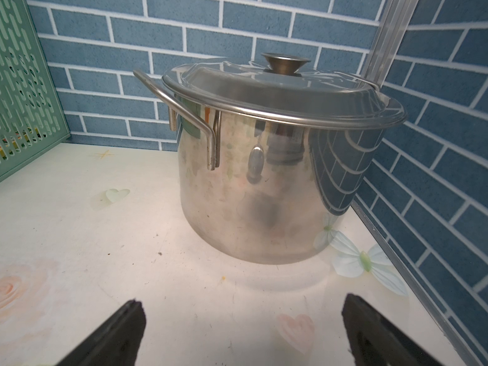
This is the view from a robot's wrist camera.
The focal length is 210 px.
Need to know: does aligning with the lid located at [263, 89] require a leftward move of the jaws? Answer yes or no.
no

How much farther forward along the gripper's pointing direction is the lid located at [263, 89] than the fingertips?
0.129 m

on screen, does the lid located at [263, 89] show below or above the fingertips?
above

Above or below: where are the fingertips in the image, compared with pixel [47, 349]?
above

